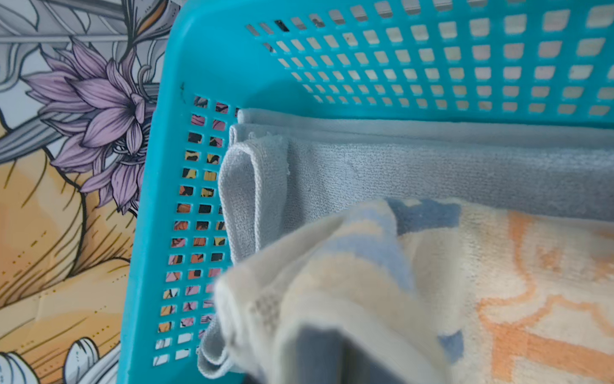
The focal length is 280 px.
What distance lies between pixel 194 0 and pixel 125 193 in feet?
0.519

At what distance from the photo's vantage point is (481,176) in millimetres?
142

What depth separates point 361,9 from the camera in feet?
0.358

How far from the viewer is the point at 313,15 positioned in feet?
0.402

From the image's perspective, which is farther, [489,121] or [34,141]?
[34,141]

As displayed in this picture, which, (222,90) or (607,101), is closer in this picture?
(607,101)

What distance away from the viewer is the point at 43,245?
20.4cm

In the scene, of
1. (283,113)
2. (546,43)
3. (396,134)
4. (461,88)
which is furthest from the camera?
(283,113)

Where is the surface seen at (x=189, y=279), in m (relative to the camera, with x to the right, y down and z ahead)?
(-0.078, 0.054, 0.195)

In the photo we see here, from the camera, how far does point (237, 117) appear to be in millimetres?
193

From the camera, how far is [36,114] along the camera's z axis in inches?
7.30

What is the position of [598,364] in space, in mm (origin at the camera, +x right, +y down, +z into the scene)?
(101, 55, 99)

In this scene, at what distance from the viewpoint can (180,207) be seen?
0.615 feet

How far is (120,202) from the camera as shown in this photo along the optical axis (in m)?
0.237

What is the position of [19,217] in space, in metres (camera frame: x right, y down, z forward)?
(-0.187, 0.015, 0.191)

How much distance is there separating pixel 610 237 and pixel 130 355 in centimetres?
24.3

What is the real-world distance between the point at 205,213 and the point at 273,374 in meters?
0.142

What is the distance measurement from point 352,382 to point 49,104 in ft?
0.776

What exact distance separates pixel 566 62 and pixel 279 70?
0.458 ft

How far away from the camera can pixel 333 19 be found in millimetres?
120

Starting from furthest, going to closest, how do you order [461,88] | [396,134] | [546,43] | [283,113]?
1. [283,113]
2. [396,134]
3. [461,88]
4. [546,43]

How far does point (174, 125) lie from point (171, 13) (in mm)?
126

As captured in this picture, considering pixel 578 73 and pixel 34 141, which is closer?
pixel 578 73
